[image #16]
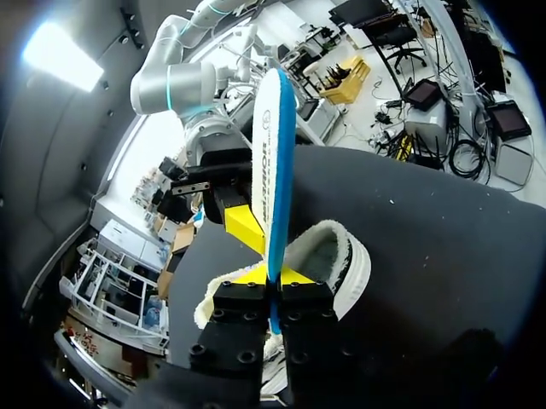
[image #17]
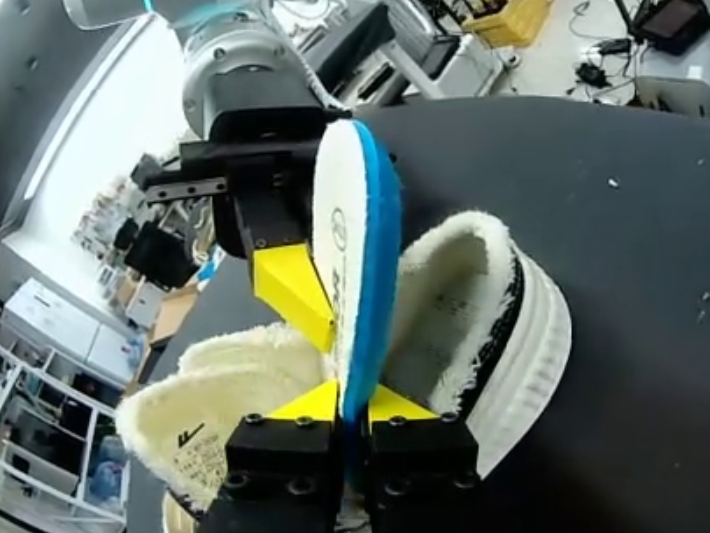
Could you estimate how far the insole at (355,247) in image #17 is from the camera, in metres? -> It's roughly 0.1 m from the lens.
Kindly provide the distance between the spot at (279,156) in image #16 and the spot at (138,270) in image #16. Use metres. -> I get 4.2 m.
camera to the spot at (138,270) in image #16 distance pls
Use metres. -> 2.8 m, roughly.
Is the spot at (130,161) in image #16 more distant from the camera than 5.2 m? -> No
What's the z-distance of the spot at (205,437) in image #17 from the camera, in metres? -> Roughly 0.1 m from the viewpoint.
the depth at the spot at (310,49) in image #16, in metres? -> I'd estimate 4.1 m.
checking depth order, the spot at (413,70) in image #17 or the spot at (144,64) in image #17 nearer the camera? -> The nearer one is the spot at (413,70) in image #17.
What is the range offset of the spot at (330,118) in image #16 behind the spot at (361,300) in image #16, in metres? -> by 1.5 m
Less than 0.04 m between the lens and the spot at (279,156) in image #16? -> No
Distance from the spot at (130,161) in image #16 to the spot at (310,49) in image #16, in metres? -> I'd say 6.1 m.
